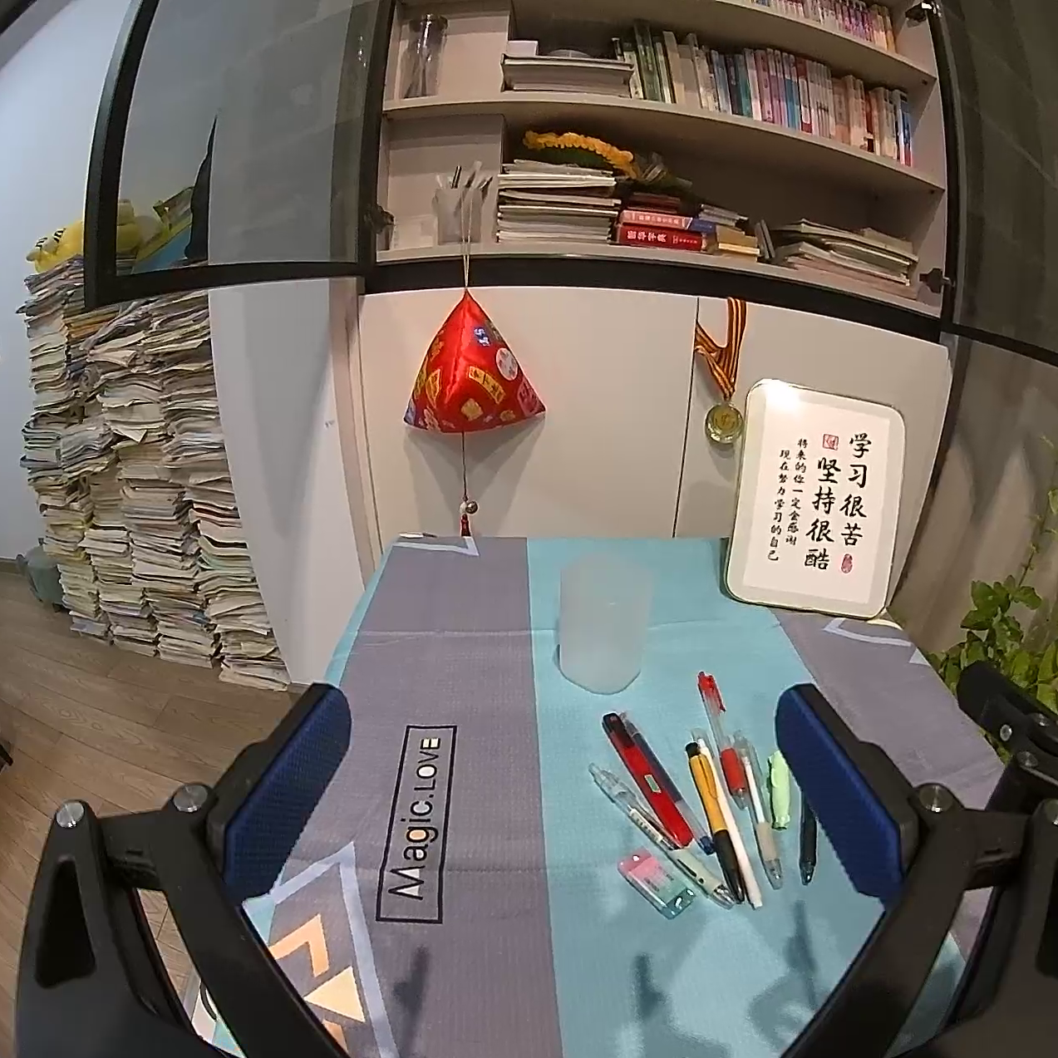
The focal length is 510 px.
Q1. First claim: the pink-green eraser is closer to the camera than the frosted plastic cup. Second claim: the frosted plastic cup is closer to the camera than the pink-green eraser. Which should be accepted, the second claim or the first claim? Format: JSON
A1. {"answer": "the first claim"}

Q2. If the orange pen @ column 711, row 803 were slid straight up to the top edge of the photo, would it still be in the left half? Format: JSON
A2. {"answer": "no"}

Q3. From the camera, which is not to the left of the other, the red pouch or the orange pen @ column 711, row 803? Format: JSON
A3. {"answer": "the orange pen"}

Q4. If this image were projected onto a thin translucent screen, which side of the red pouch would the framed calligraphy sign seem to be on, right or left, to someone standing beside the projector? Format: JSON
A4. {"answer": "right"}

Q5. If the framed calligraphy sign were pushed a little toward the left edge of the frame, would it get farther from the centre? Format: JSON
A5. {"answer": "no"}

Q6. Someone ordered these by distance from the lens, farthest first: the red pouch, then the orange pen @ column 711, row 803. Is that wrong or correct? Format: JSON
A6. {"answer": "correct"}

